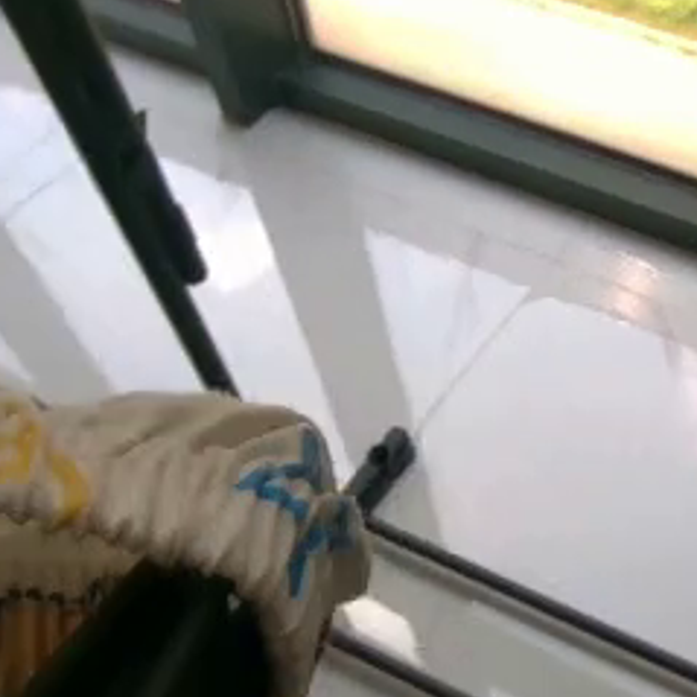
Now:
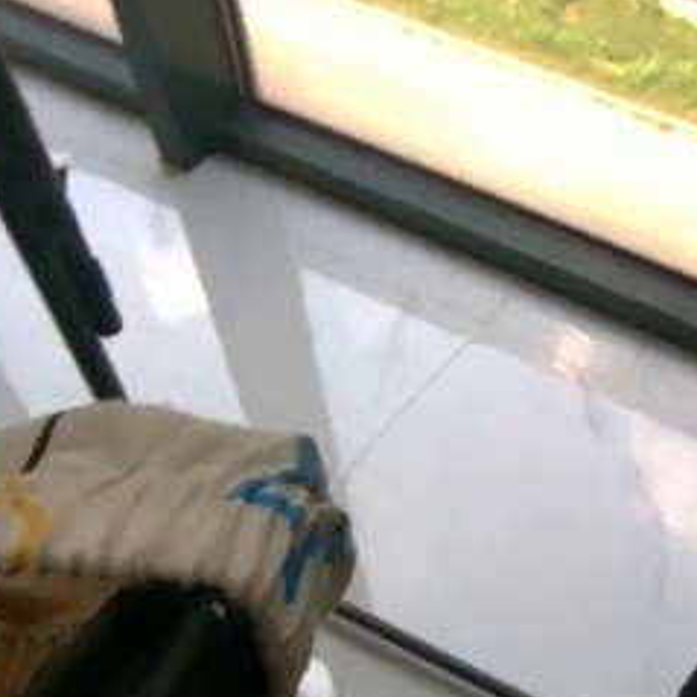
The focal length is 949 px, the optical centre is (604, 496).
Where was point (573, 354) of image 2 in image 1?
[645, 288]
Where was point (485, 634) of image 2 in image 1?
[573, 573]
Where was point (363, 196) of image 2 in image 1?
[423, 141]
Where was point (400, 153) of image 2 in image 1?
[459, 94]
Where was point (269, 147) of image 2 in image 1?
[328, 95]
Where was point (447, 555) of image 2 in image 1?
[531, 496]
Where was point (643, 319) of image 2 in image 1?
out of view
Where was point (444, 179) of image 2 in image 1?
[504, 117]
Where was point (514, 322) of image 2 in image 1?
[584, 259]
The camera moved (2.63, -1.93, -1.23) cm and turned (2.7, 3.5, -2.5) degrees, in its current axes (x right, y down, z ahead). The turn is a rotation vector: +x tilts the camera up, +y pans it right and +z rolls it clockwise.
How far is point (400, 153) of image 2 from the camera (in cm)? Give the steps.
In image 1: (459, 94)
Lens distortion: small
Corrected for the turn = (459, 94) rotated by (-2.7, -3.5, 2.5) degrees = (419, 135)
Parallax in x = 419 - 400 = 19 px
Pixels from centre = 419 - 604 = -185 px
Depth = (focal length * move right - pixels from centre * move ahead) / parallax = (949 * 2.63 - (-185) * (-1.23)) / 19 = (2495.87 - 227.55) / 19 = 2268.32 / 19 = 119.4 cm
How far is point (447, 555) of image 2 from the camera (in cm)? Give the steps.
In image 1: (531, 496)
Lens distortion: small
Corrected for the turn = (531, 496) rotated by (-2.7, -3.5, 2.5) degrees = (471, 536)
Parallax in x = 471 - 447 = 24 px
Pixels from centre = 471 - 604 = -133 px
Depth = (focal length * move right - pixels from centre * move ahead) / parallax = (949 * 2.63 - (-133) * (-1.23)) / 24 = (2495.87 - 163.59) / 24 = 2332.28 / 24 = 97.2 cm
